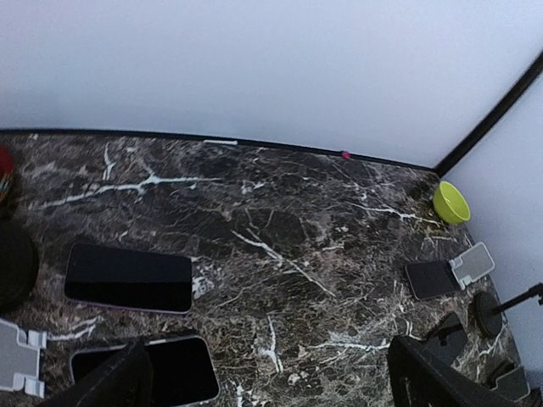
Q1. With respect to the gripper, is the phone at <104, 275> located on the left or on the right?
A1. left

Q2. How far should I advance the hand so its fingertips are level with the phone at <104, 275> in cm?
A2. 16.3cm

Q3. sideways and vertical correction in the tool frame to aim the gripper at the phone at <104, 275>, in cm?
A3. left by 18.0cm; down by 10.0cm

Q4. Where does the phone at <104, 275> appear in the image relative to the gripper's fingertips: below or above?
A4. above

